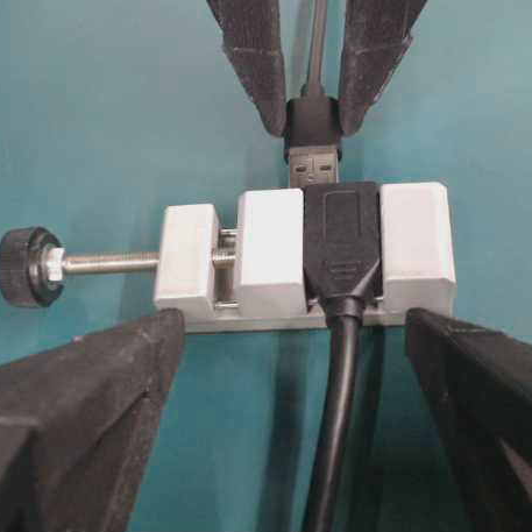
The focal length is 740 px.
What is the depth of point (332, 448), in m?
0.141
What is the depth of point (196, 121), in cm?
21.9
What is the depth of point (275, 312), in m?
0.167
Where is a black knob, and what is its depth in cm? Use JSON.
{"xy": [25, 285], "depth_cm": 17.3}
